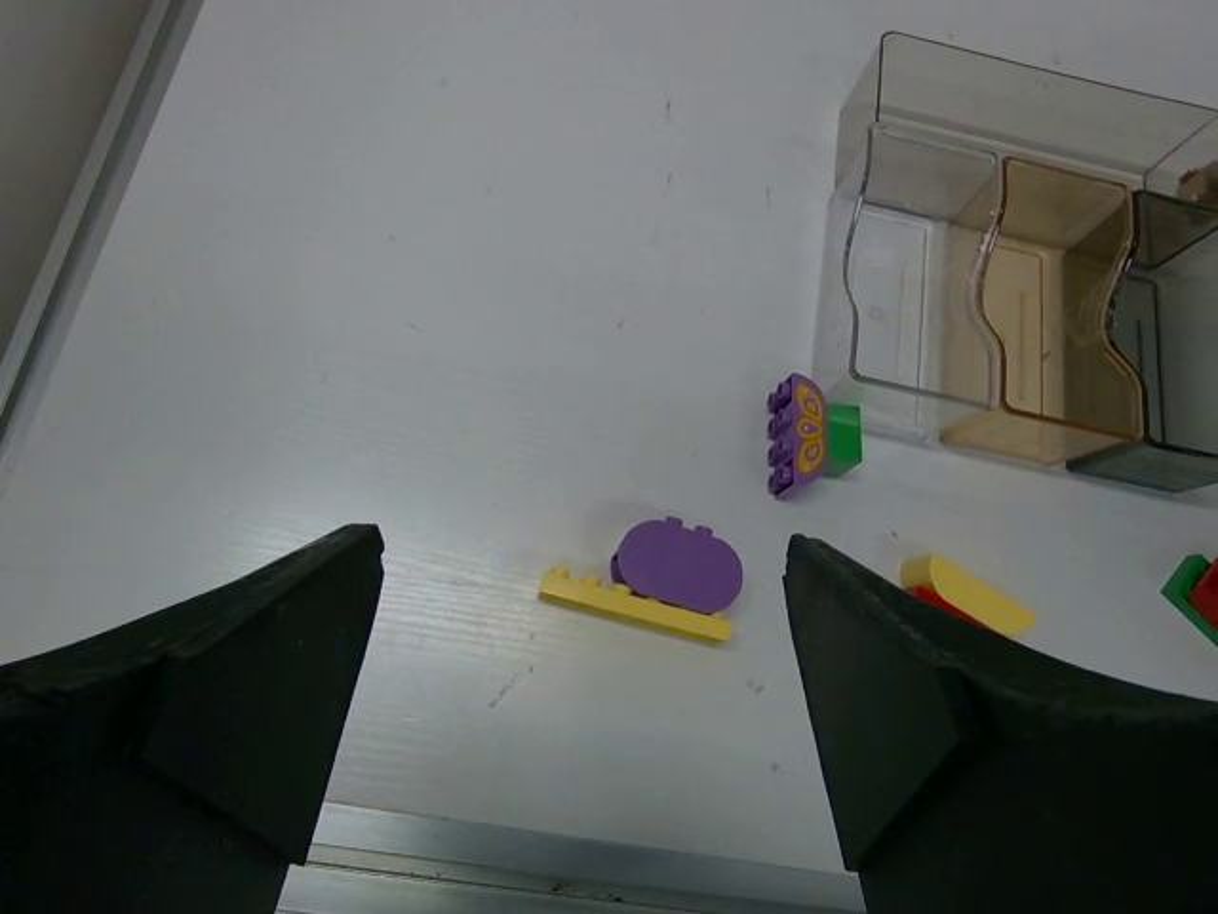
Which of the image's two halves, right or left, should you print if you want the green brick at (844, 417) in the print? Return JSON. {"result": "right"}
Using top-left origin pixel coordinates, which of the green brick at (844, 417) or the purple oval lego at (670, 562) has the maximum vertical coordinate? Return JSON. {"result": "the purple oval lego"}
